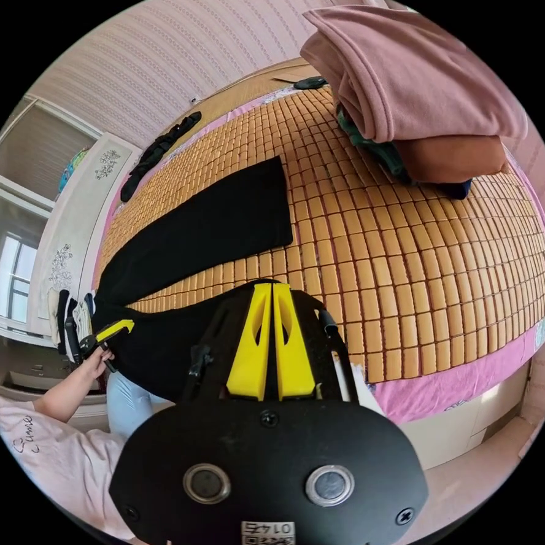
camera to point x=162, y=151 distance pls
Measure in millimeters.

About 706 mm.

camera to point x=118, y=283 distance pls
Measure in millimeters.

About 444 mm.

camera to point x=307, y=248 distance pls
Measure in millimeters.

About 234 mm.

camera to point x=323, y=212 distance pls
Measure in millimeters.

About 238 mm.

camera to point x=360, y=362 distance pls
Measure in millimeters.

About 169 mm.

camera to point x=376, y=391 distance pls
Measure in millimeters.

About 151 mm.

